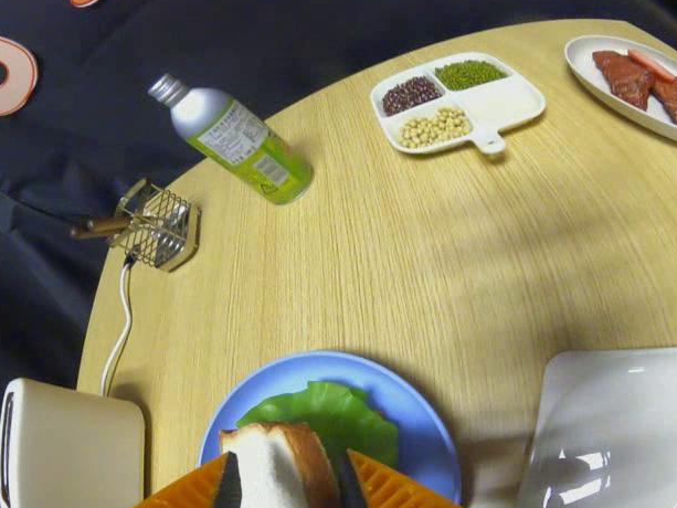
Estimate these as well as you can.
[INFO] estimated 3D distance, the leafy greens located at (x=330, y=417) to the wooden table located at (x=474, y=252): 0.161 metres
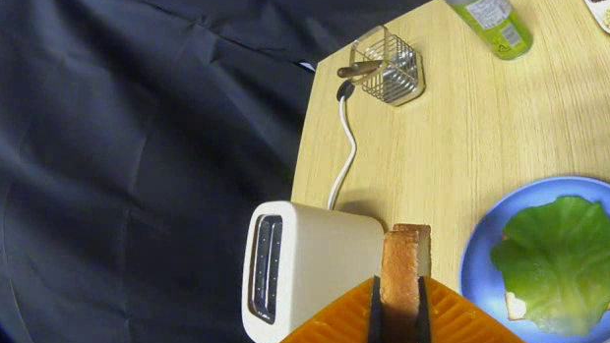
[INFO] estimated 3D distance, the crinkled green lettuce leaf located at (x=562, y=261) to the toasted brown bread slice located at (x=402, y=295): 0.211 metres
